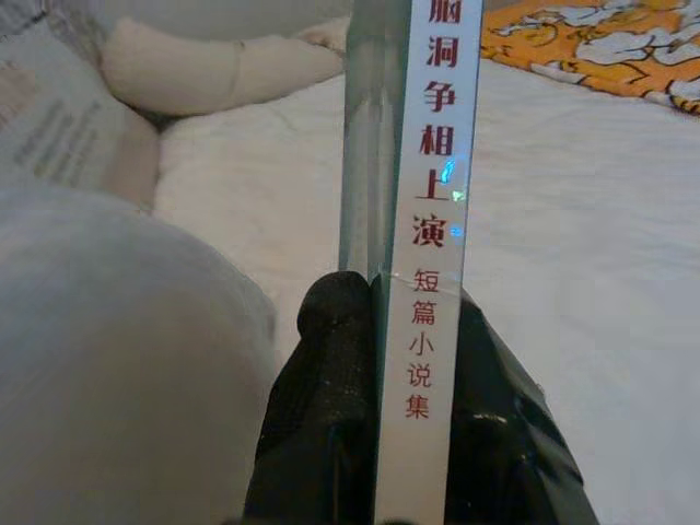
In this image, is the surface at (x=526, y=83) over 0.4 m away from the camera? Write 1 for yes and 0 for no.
1
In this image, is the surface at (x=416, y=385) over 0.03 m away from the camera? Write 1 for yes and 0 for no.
1
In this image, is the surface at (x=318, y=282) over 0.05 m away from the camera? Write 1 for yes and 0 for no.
1
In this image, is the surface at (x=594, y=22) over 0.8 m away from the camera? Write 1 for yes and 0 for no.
1
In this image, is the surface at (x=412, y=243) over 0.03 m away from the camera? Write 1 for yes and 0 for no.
1
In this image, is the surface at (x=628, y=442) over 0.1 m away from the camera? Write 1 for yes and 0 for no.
1
